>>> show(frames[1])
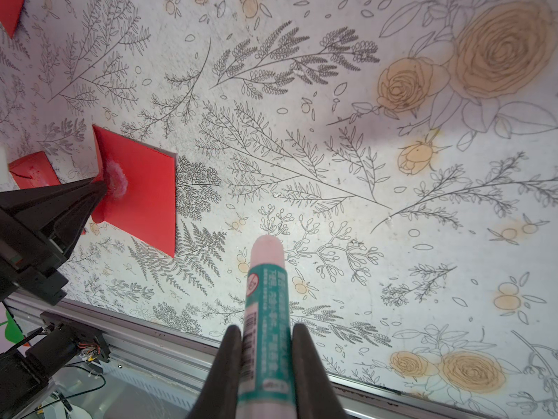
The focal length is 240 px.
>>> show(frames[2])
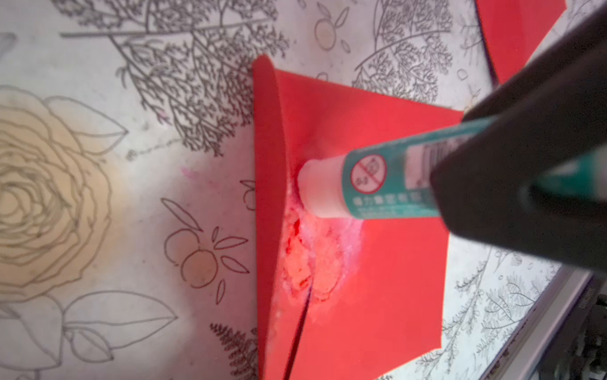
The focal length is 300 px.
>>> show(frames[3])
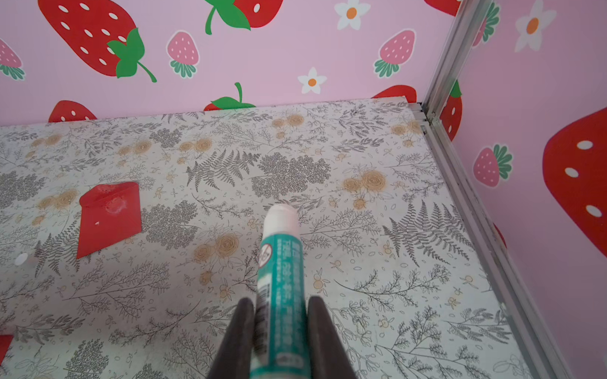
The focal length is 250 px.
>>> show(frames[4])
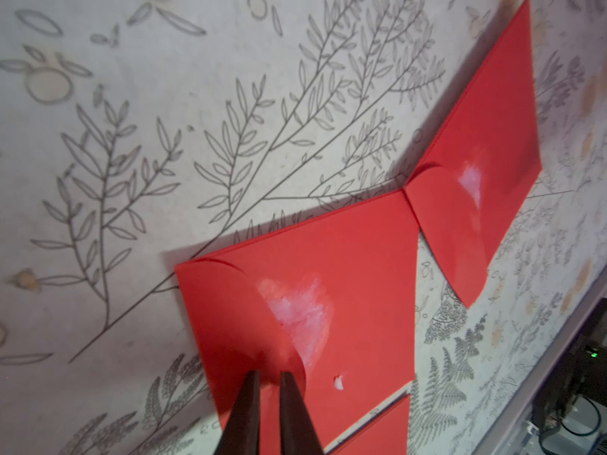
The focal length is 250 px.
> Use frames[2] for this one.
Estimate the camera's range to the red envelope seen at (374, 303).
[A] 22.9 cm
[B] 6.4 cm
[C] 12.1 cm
[C]
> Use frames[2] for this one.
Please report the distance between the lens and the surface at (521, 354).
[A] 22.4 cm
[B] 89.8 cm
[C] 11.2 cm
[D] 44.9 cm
[A]
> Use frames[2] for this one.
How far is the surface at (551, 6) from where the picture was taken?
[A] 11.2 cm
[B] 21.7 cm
[B]
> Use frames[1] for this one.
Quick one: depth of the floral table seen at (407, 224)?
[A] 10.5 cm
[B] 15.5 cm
[B]
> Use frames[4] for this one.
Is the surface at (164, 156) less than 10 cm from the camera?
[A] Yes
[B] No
[A]
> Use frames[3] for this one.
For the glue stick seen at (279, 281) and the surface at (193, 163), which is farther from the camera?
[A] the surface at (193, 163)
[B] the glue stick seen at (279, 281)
[A]
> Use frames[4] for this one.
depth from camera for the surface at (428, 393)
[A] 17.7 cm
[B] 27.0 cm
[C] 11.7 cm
[A]
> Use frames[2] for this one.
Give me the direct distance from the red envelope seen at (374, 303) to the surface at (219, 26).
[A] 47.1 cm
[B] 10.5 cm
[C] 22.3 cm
[B]
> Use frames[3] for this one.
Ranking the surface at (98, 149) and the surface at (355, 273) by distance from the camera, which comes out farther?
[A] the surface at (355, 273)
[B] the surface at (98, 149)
[B]
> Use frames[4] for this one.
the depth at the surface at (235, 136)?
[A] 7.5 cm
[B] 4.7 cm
[A]
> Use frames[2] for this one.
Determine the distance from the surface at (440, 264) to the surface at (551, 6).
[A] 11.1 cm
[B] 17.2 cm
[B]
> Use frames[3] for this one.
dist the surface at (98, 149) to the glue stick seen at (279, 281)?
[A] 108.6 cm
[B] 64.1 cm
[B]
